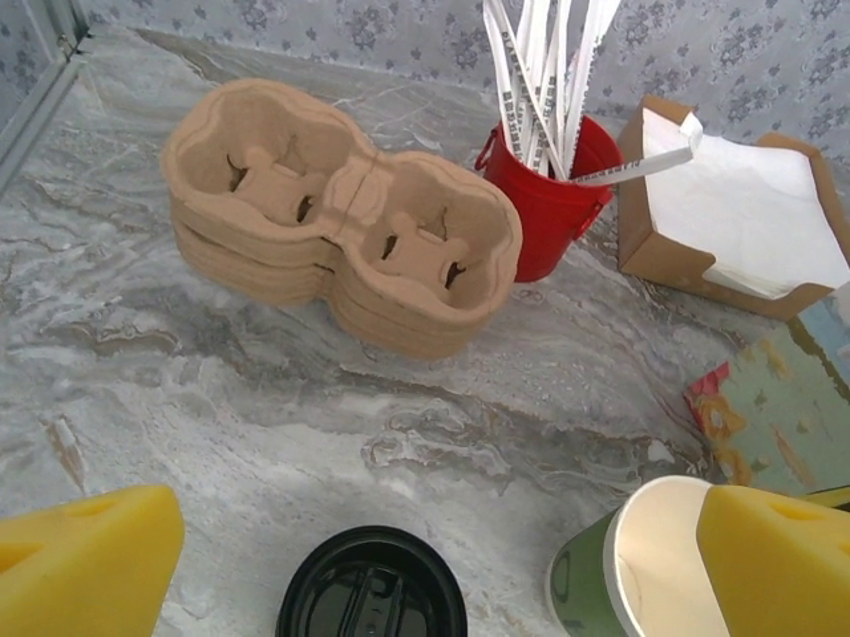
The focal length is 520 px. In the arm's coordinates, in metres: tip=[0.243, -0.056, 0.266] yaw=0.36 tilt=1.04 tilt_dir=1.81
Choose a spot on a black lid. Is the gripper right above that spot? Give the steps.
Black lid: at (372, 584)
Going straight down, the gripper lands at: (359, 605)
Gap right in the picture ≈ 0.007 m
Gap up in the picture ≈ 0.010 m
Picture right, in the arm's axes = (cos(yaw), sin(yaw)) = (cos(0.36), sin(0.36)) = (0.936, 0.352)
Picture up, in the arm's axes = (-sin(yaw), cos(yaw)) = (-0.352, 0.936)
Move = gap right × picture right + gap up × picture up = 0.007 × (0.936, 0.352) + 0.010 × (-0.352, 0.936) = (0.003, 0.012) m
Goal = tip + move = (0.243, -0.056) + (0.003, 0.012) = (0.246, -0.044) m
Distance to move = √(0.003² + 0.012²) = 0.012 m
Lined up (within 0.02 m)? 0.012 < 0.02, so yes
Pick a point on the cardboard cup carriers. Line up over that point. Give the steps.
Cardboard cup carriers: at (344, 219)
Going straight down, the gripper lands at: (359, 605)
Gap right in the picture ≈ -0.027 m
Gap up in the picture ≈ 0.194 m
Picture right, in the arm's axes = (cos(yaw), sin(yaw)) = (cos(0.36), sin(0.36)) = (0.936, 0.352)
Picture up, in the arm's axes = (-sin(yaw), cos(yaw)) = (-0.352, 0.936)
Move = gap right × picture right + gap up × picture up = -0.027 × (0.936, 0.352) + 0.194 × (-0.352, 0.936) = (-0.094, 0.172) m
Goal = tip + move = (0.243, -0.056) + (-0.094, 0.172) = (0.149, 0.116) m
Distance to move = √((-0.094)² + 0.172²) = 0.196 m
Lined up before the move (within 0.02 m)? 0.196 ≥ 0.02, so no
